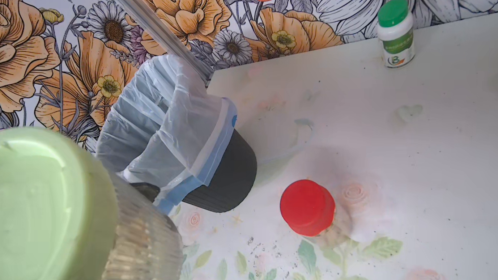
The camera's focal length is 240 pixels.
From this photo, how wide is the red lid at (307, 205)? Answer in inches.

2.6 inches

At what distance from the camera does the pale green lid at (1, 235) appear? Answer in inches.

3.6 inches

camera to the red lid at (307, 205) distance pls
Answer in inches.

12.8 inches

